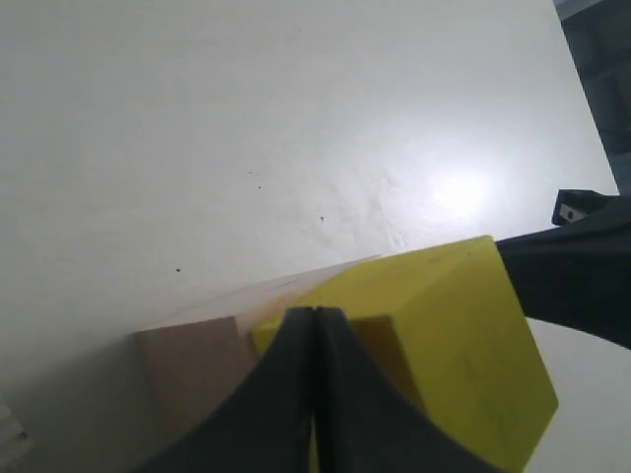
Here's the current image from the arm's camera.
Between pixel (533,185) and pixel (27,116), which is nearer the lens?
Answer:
pixel (27,116)
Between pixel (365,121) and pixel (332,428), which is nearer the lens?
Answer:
pixel (332,428)
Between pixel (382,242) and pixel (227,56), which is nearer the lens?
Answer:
pixel (227,56)
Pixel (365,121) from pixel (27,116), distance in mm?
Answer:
221 mm
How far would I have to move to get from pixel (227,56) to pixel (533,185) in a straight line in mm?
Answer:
388 mm
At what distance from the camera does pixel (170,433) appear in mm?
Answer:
205 mm
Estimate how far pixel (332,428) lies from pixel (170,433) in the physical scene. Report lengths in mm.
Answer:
159 mm
